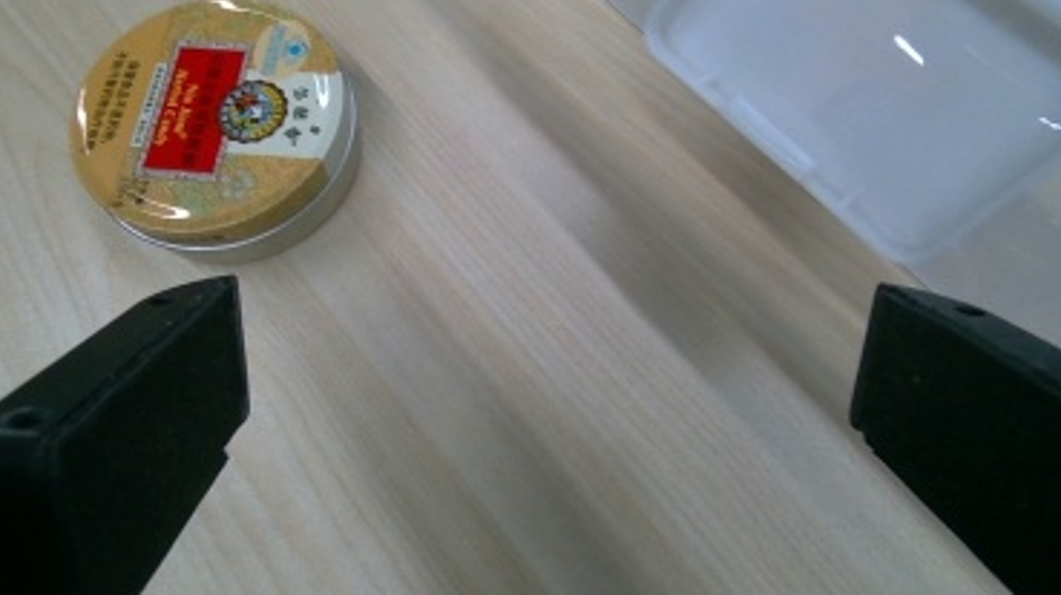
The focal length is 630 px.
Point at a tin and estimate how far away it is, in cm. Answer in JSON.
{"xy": [217, 122], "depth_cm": 15.6}
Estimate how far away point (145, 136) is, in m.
0.155
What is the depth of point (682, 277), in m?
0.164
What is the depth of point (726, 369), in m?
0.156
